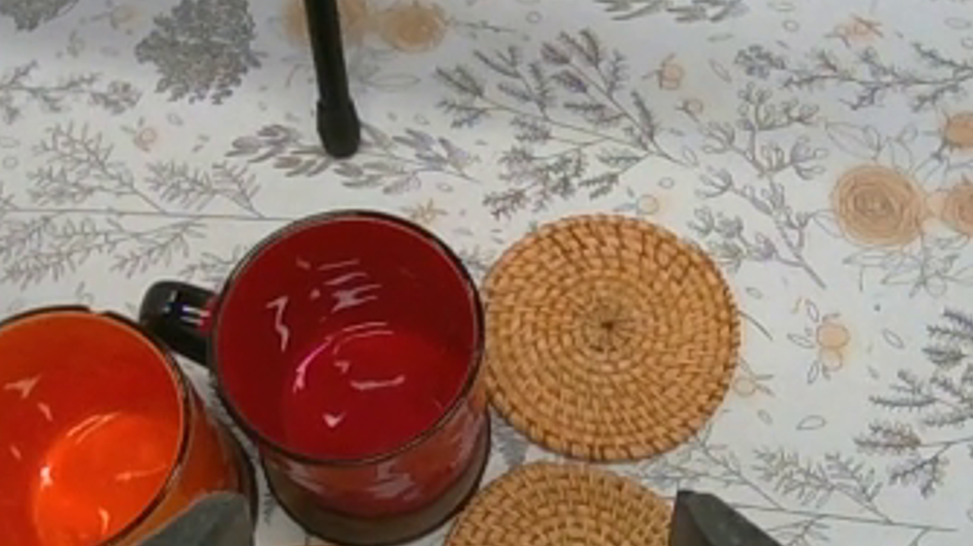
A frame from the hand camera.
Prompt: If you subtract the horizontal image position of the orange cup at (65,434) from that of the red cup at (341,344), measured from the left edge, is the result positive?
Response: Yes

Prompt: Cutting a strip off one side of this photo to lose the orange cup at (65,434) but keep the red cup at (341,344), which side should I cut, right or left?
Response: Left

